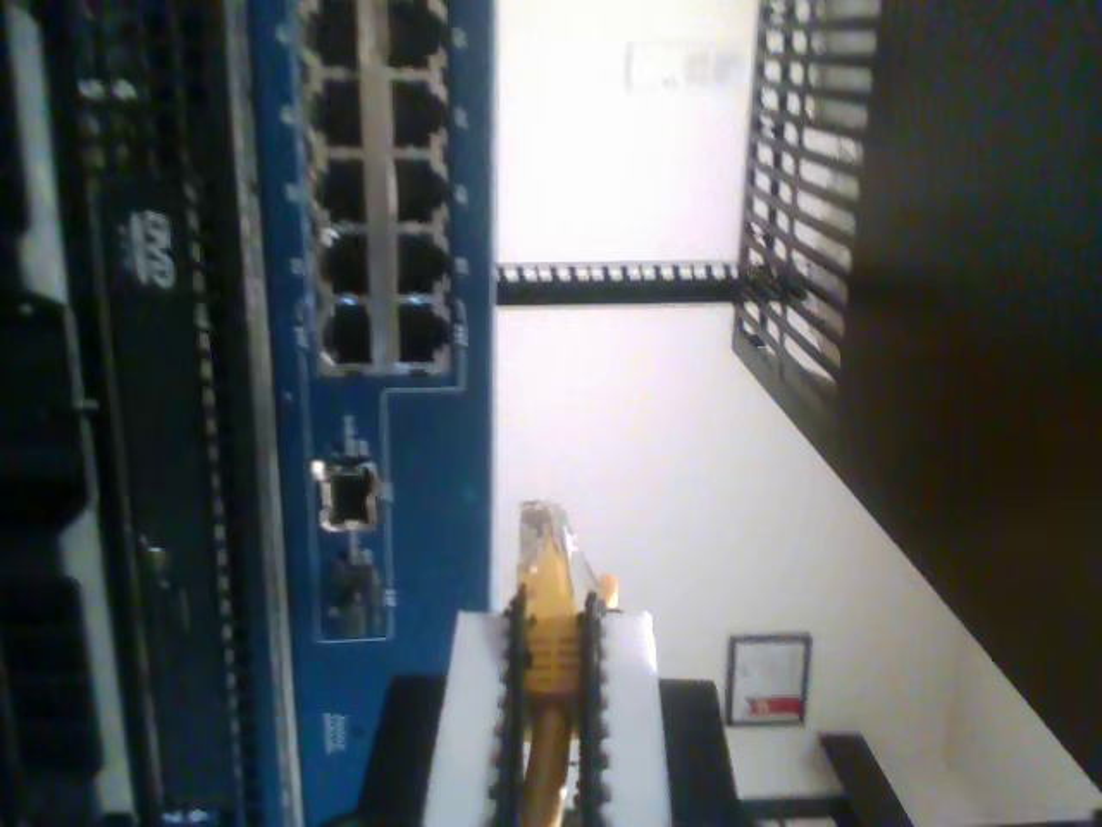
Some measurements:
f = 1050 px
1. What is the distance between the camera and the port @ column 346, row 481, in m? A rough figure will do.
About 0.21 metres.
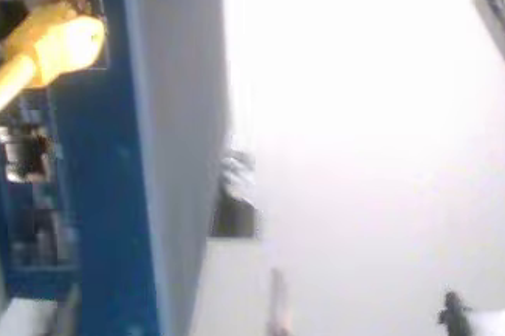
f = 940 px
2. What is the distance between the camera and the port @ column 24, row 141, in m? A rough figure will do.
About 0.24 metres.
